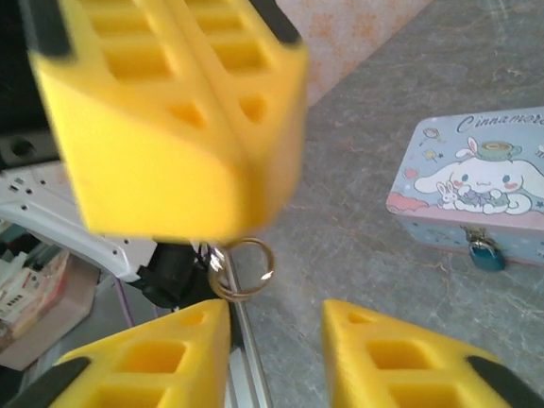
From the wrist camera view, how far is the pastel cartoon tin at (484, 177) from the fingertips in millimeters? 310 mm
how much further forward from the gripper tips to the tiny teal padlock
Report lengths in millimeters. 206 mm
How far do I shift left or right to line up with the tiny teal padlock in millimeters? Right 195 mm
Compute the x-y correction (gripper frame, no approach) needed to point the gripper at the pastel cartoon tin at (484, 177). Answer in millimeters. Right 190 mm, down 73 mm
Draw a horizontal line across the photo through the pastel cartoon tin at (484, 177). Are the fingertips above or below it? Below
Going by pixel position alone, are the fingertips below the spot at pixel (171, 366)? No
